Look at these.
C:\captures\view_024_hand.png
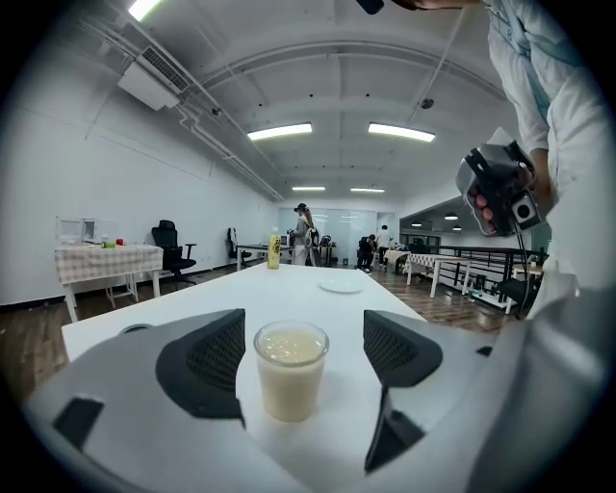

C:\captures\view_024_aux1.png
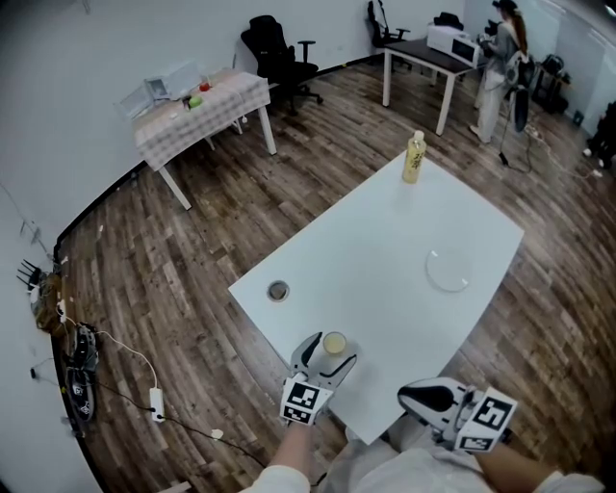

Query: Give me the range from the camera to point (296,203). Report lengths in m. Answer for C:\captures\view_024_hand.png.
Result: 6.19 m
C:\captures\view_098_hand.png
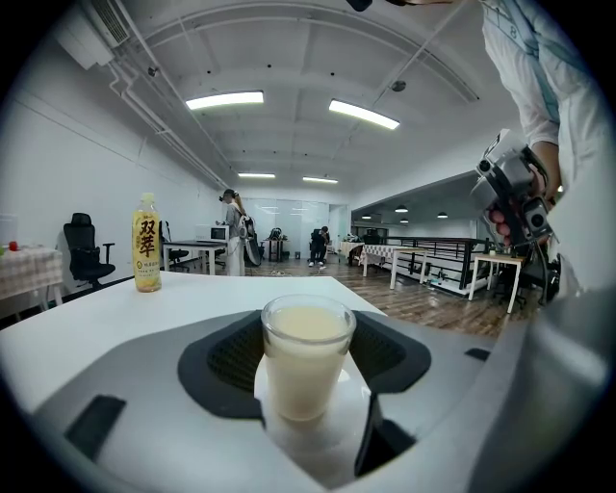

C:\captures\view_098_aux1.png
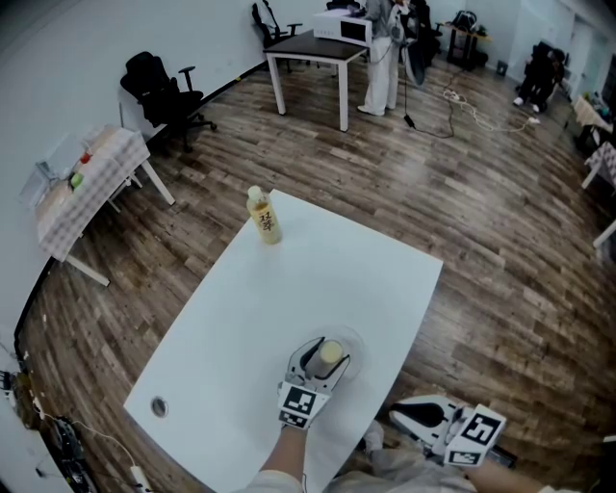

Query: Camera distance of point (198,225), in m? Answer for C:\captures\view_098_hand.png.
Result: 1.89 m
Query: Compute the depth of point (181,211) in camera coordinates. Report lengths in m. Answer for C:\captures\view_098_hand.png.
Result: 3.06 m
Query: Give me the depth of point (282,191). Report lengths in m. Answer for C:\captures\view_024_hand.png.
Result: 6.30 m
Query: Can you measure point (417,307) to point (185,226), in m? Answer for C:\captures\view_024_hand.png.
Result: 4.38 m
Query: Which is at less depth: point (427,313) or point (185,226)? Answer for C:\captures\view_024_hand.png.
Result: Point (427,313)
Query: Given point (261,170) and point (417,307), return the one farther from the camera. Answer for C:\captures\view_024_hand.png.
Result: Point (261,170)
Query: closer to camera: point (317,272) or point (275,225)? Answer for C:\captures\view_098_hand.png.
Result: Point (317,272)
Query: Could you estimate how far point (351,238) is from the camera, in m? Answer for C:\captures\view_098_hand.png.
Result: 4.74 m
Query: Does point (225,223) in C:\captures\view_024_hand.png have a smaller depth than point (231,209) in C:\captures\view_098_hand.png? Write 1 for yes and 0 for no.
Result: 0
